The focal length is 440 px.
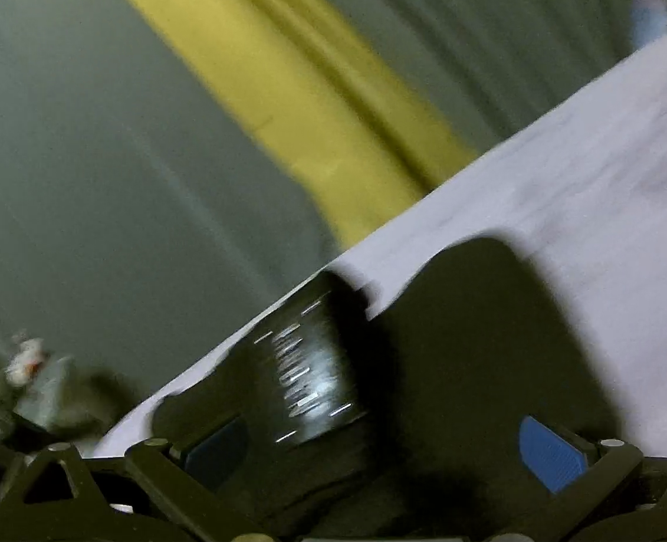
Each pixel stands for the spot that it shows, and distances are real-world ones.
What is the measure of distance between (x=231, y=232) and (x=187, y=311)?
40.3 cm

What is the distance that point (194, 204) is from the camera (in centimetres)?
122.8

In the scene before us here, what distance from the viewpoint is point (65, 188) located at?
127.9cm

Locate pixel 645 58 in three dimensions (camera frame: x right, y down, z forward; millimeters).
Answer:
(305, -230, 325)

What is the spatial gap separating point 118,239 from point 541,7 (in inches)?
56.15

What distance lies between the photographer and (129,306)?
1.525 metres

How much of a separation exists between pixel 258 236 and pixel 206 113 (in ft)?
1.233

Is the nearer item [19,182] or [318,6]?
[318,6]

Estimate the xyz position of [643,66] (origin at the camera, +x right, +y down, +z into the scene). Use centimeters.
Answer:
(29.1, -21.2, 31.4)

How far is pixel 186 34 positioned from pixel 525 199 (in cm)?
98.0

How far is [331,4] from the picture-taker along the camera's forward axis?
933mm

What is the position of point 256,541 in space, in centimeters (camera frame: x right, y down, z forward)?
(-1.3, 4.0, 5.6)

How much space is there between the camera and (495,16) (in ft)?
2.935

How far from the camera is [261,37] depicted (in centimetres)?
93.0

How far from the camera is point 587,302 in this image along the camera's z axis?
0.206 metres

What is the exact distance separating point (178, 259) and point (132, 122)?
0.464 metres

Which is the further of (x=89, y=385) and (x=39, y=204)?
(x=89, y=385)

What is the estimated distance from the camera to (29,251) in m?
1.470

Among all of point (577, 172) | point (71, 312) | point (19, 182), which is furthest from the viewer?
point (71, 312)

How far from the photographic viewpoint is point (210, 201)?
1.208m

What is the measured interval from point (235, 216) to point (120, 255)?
509 millimetres

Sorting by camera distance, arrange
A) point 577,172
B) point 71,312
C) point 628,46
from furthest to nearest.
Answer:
1. point 71,312
2. point 628,46
3. point 577,172

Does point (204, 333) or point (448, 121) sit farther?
point (204, 333)
